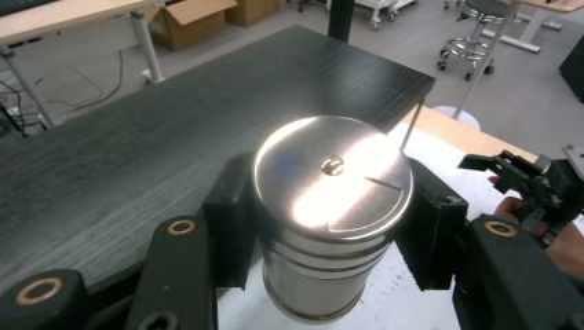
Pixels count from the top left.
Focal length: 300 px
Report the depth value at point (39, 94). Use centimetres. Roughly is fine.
Point (39, 94) has a depth from the camera of 132 centimetres.

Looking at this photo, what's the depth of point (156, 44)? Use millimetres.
Point (156, 44) appears at a camera distance of 2250 millimetres.

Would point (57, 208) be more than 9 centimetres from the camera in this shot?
Yep.

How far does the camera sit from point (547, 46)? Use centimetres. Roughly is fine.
From where the picture was taken, point (547, 46) is about 256 centimetres away.

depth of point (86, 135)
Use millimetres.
The range from the camera to point (86, 135) is 235 millimetres.

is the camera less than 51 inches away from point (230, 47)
Nope.

